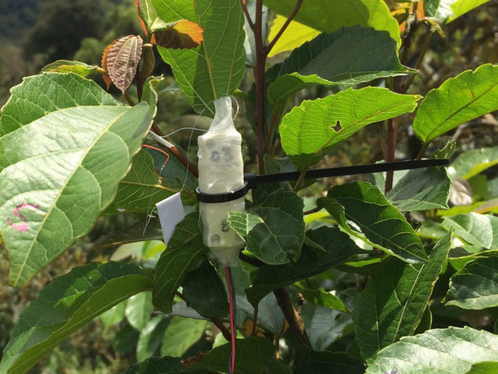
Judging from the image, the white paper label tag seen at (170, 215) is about 3 cm long.
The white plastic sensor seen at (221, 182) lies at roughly 34 cm from the camera.
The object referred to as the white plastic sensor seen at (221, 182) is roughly 9 cm long.
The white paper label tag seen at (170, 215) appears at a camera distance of 34 cm.
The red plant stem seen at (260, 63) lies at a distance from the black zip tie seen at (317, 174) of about 9 cm.
